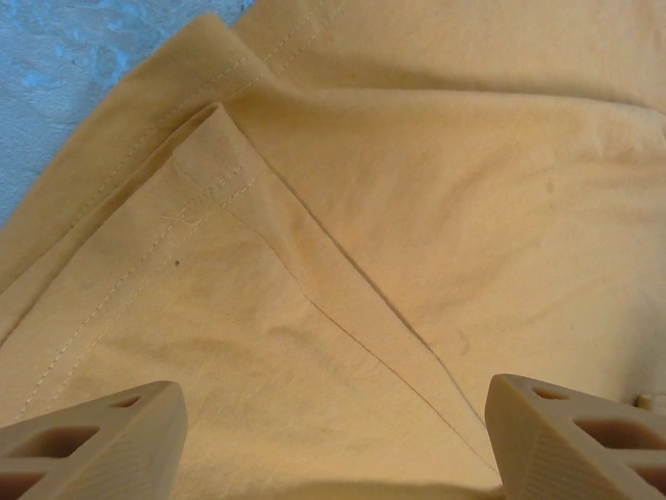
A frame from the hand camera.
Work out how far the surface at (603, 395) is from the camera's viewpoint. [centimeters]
31.2 centimeters.
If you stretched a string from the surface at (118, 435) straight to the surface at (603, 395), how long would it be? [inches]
14.1 inches.
